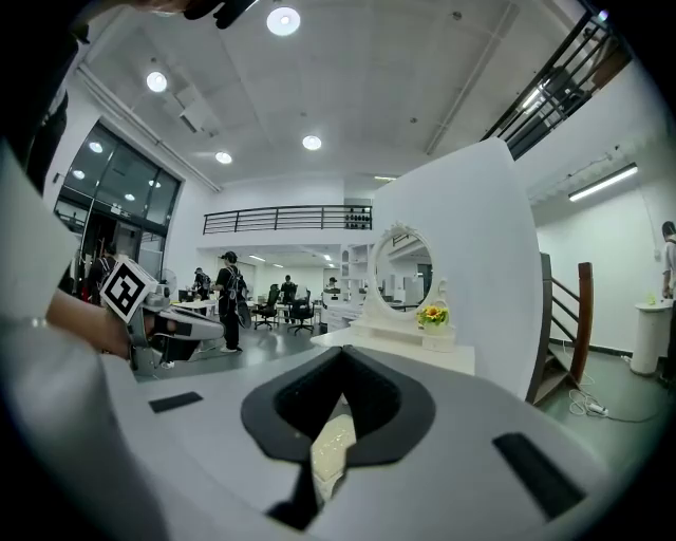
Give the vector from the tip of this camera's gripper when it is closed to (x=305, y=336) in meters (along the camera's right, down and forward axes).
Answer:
(-0.802, 1.434, 3.250)

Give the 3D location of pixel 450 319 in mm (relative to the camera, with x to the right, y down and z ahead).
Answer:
(661, 305, 844)

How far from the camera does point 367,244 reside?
2.87 metres

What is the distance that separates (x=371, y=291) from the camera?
1251 mm

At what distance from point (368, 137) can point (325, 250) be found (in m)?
4.11

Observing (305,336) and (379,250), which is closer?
(379,250)

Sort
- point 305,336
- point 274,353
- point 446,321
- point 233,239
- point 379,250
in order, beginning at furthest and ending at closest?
point 233,239 > point 305,336 > point 274,353 > point 379,250 > point 446,321

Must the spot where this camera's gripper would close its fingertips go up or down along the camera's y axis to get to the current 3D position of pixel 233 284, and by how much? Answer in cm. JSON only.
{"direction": "down", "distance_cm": 18.8}

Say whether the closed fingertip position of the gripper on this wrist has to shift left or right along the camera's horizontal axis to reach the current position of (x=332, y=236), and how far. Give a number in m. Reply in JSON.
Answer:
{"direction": "left", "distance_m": 0.297}

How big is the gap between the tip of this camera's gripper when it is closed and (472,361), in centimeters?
89.6

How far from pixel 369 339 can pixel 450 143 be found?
6.97m

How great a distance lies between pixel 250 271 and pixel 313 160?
522.2 cm

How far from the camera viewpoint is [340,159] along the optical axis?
16.042 feet

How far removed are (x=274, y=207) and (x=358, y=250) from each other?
3613 mm

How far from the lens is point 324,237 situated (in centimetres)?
479.5

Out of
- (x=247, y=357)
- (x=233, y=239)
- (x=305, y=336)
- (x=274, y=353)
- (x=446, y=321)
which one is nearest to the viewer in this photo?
(x=446, y=321)

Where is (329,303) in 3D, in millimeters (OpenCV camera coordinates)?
(-307, 796, 3673)

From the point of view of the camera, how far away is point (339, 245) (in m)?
4.91

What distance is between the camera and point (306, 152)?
15.232 ft

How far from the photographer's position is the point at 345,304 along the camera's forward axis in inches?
116.50

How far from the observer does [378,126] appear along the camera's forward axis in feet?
12.98

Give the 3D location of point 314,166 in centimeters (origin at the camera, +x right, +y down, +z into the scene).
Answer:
(-97.8, -362.5, 499.0)

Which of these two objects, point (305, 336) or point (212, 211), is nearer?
point (305, 336)

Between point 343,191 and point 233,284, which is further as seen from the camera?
point 343,191

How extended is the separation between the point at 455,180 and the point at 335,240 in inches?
153.32

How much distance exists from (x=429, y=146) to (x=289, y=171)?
5135mm

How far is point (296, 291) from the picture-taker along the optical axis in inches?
157.01
